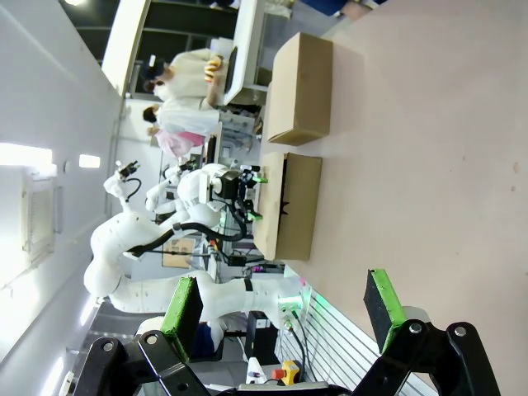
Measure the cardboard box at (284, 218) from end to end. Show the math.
Physical size ≈ 23.4 cm
Opposite edges: (280, 258), (292, 153)
Size in the image = √((292 − 280)² + (258 − 153)²) = 106 px
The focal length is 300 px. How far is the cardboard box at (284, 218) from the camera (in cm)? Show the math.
Distance = focal length × physical size / size in the image = 300 × 23.4 / 106 = 66.2 cm
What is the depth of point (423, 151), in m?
0.38
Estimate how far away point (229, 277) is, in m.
2.62
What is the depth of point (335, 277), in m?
0.58
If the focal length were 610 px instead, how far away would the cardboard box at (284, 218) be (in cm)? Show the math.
Distance = focal length × physical size / size in the image = 610 × 23.4 / 106 = 134.7 cm
